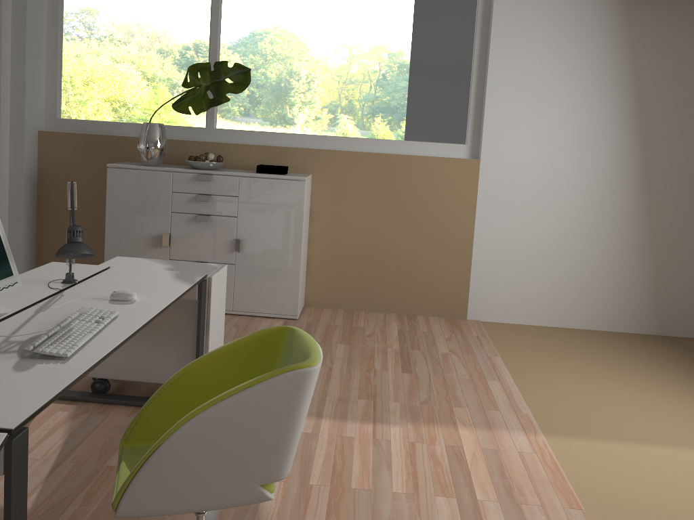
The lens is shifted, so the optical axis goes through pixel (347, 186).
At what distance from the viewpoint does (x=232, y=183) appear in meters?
4.48

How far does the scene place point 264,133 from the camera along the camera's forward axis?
4903mm

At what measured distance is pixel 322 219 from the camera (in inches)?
191

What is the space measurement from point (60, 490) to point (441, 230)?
3231 millimetres

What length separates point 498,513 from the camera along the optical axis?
2328mm

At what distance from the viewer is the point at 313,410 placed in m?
3.09

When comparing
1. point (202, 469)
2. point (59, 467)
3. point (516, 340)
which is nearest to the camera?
point (202, 469)

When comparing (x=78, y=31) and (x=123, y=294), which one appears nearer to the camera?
(x=123, y=294)

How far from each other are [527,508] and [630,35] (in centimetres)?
362

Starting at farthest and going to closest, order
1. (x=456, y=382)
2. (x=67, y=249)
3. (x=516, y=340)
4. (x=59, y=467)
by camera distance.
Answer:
(x=516, y=340) > (x=456, y=382) > (x=59, y=467) > (x=67, y=249)

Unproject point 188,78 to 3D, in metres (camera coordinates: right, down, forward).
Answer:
(-1.31, -0.89, 4.92)

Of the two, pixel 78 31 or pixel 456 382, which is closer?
pixel 456 382

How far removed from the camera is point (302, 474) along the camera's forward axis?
2509 mm

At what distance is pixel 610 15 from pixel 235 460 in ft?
14.2

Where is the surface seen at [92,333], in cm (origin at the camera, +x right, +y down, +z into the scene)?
(-86, 50, 202)

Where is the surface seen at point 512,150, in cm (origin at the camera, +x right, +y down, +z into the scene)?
(130, -28, 472)

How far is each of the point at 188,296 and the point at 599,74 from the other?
3.52m

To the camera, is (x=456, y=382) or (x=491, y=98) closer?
(x=456, y=382)

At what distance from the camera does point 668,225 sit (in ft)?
15.4

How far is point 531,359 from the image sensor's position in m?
4.04

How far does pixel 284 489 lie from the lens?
240 cm

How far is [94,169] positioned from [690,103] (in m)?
4.77

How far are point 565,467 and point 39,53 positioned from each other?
4.73m
